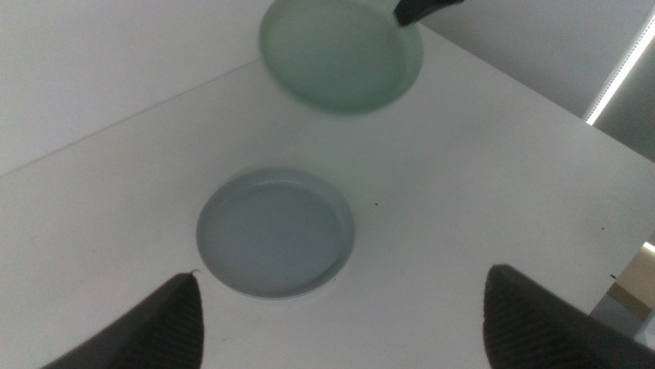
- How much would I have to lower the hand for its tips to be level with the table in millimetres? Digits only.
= 369
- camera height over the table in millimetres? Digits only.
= 479
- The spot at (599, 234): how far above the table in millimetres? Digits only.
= 0
